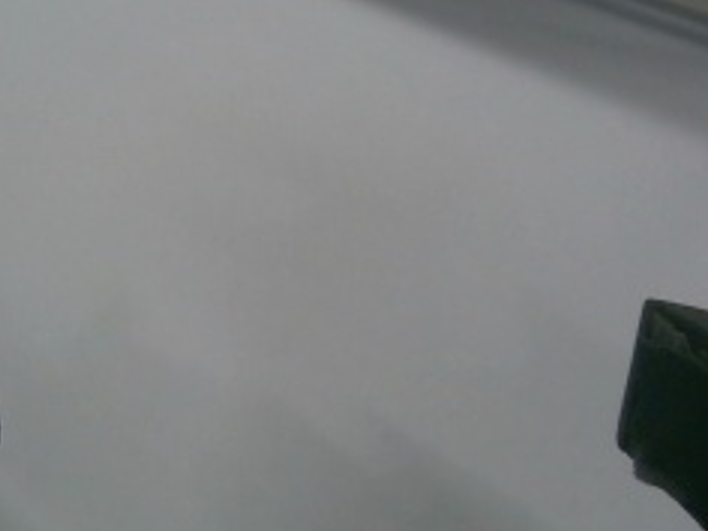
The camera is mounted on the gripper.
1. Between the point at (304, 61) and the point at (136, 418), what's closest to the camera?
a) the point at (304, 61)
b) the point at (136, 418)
b
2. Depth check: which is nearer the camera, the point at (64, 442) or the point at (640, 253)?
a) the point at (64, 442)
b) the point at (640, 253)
a
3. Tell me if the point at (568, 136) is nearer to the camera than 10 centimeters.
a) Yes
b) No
b
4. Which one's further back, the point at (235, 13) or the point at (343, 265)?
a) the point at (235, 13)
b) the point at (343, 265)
a
